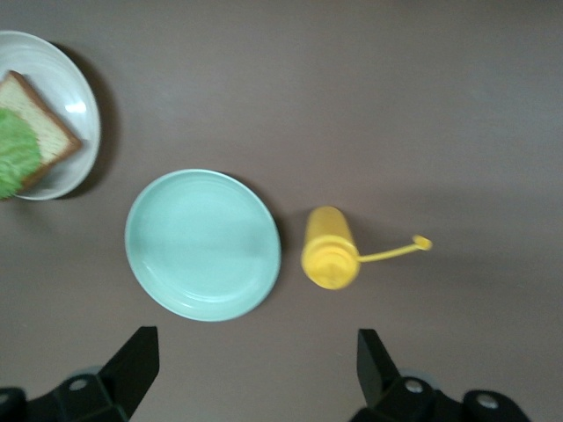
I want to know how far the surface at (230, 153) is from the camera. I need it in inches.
16.5
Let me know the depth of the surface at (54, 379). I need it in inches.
20.8
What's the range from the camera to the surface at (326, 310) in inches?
17.7
